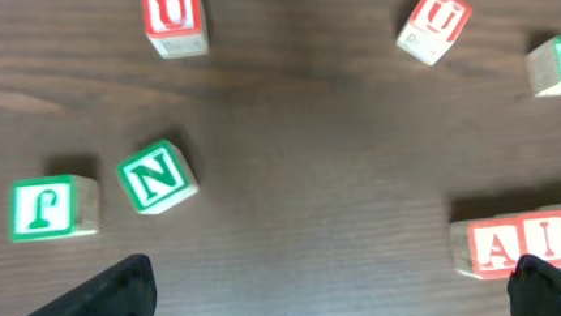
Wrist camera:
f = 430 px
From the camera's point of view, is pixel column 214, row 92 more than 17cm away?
yes
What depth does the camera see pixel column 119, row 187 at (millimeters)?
Close to 260mm.
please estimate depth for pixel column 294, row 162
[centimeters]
Pixel column 294, row 162 sits about 26.2cm away.
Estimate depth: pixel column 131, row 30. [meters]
Estimated at 0.274m.
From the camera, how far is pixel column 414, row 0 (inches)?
Close to 11.0in.
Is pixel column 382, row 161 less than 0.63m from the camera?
yes
